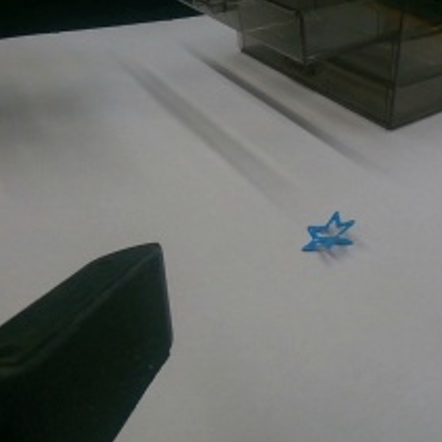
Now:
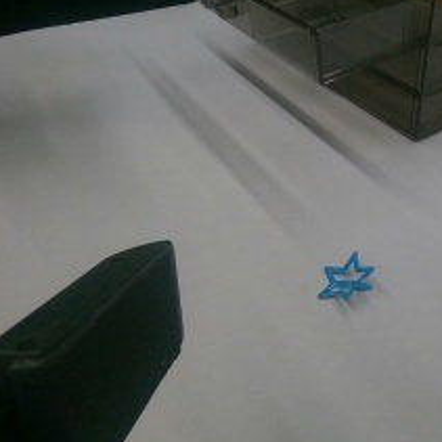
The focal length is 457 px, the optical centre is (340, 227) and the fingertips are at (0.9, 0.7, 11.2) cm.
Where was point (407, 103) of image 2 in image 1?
[381, 99]
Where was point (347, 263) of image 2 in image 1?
[329, 221]
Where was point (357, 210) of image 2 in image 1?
[337, 183]
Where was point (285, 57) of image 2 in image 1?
[268, 52]
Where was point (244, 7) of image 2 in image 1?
[232, 2]
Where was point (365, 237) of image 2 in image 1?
[345, 204]
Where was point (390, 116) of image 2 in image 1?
[367, 109]
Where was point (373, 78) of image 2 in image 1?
[350, 78]
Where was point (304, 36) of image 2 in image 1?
[288, 23]
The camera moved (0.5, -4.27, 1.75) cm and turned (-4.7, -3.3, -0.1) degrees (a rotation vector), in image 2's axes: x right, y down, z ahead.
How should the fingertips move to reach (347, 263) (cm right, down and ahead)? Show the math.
In image 1: (329, 221)
Lens distortion: small
With the camera's turn undone = (329, 221) rotated by (4.7, 3.3, 0.1) degrees = (355, 183)
Parallax in y = 183 - 263 = -80 px
Pixels from centre = 183 - 227 = -44 px
Depth = (focal length * move down - pixels from centre * move ahead) / parallax = (457 * (-4.27) - (-44) * 1.75) / (-80) = (-1951.39 - (-77)) / (-80) = -1874.39 / (-80) = 23.4 cm
Right of the camera = (x - centre x) * depth / focal length = (347 - 340) * 23.4 / 457 = 0.4 cm
Down from the camera = (y - centre y) * depth / focal length = (263 - 227) * 23.4 / 457 = 1.8 cm
From the fingertips = (right, down, depth) - fingertips = (0.4, 1.8, 23.4) - (0.9, 0.7, 11.2) = (-0.5, 1.1, 12.2) cm
Would closing now pinch that exact spot? no
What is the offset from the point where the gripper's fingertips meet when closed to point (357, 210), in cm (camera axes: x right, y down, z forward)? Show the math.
In image 1: (337, 183)
Lens distortion: small
With the camera's turn undone = (337, 183) rotated by (4.7, 3.3, 0.1) degrees = (364, 145)
Parallax in y = 145 - 210 = -65 px
Pixels from centre = 145 - 227 = -82 px
Depth = (focal length * move down - pixels from centre * move ahead) / parallax = (457 * (-4.27) - (-82) * 1.75) / (-65) = (-1951.39 - (-143.5)) / (-65) = -1807.89 / (-65) = 27.8 cm
Right of the camera = (x - centre x) * depth / focal length = (357 - 340) * 27.8 / 457 = 1.0 cm
Down from the camera = (y - centre y) * depth / focal length = (210 - 227) * 27.8 / 457 = -1.0 cm
From the fingertips = (right, down, depth) - fingertips = (1.0, -1.0, 27.8) - (0.9, 0.7, 11.2) = (0.1, -1.7, 16.6) cm
Would closing now pinch that exact spot? no
